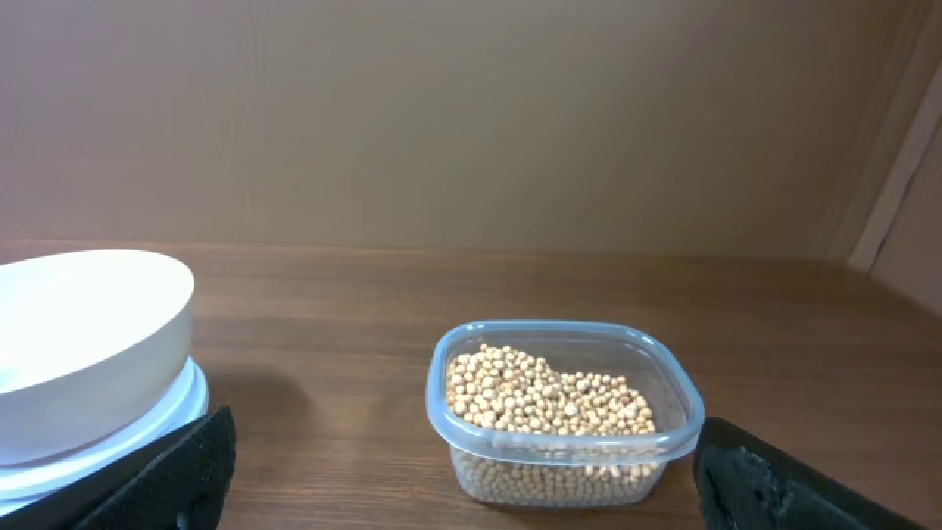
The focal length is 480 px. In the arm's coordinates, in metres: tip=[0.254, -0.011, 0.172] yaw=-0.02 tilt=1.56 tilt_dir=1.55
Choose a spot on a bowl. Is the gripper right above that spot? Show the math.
Bowl: pixel (96, 304)
Going straight down, the gripper lands: below the picture
Offset right in the picture ≈ -0.277 m
Offset up in the picture ≈ 0.235 m
Picture right, in the arm's axes = (cos(yaw), sin(yaw)) = (cos(-0.02), sin(-0.02)) = (1.000, -0.020)
Picture up, in the arm's axes = (-sin(yaw), cos(yaw)) = (0.020, 1.000)
Move = offset right × picture right + offset up × picture up = -0.277 × (1.000, -0.020) + 0.235 × (0.020, 1.000) = (-0.272, 0.241) m
Target = tip + move = (0.254, -0.011) + (-0.272, 0.241) = (-0.018, 0.230) m
Distance to move = √((-0.272)² + 0.241²) = 0.363 m
Lined up (within 0.02 m)? 0.363 ≥ 0.02, so no
